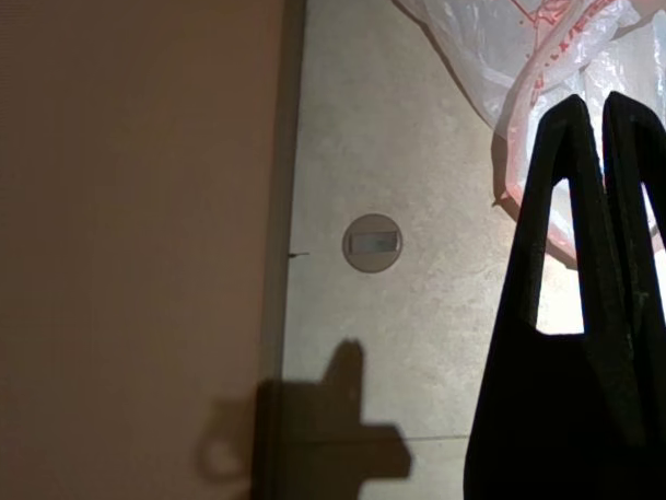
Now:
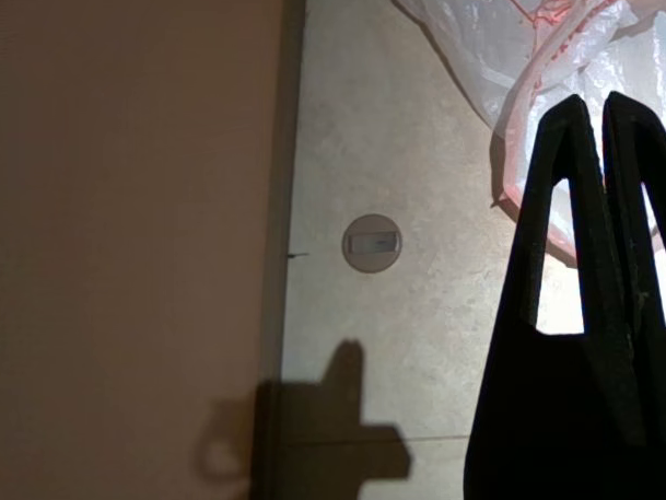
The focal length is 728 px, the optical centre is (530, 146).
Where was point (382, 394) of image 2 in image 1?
[382, 393]
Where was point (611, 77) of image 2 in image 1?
[612, 76]
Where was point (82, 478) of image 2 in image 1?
[82, 476]
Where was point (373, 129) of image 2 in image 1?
[374, 129]
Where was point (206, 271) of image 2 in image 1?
[206, 270]
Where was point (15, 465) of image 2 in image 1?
[16, 463]
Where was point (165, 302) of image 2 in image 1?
[166, 301]
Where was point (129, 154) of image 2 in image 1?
[130, 153]
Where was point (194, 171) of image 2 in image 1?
[194, 170]
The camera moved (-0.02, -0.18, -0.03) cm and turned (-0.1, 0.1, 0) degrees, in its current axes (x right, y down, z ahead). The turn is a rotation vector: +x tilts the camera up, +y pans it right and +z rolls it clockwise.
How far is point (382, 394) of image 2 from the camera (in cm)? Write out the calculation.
In image 1: (382, 393)
Lens distortion: small
With the camera's turn undone = (382, 393) rotated by (0.1, -0.1, 0) degrees = (381, 392)
Parallax in y = 392 - 394 = -2 px, too small to triangulate
Estimated depth: about 70.1 cm
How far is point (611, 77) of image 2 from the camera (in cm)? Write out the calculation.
In image 1: (612, 76)
Lens distortion: small
With the camera's turn undone = (612, 76) rotated by (0.1, -0.1, 0) degrees = (611, 75)
Parallax in y = 75 - 77 = -2 px, too small to triangulate
Estimated depth: about 80.6 cm
